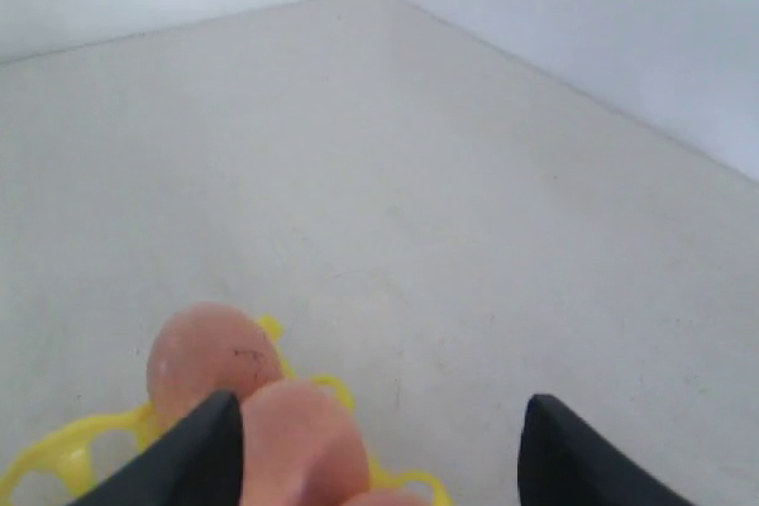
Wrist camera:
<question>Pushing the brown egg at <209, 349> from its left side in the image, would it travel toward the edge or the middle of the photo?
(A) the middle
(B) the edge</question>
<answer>A</answer>
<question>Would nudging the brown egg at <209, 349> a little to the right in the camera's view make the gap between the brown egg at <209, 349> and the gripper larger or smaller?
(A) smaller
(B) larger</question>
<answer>A</answer>
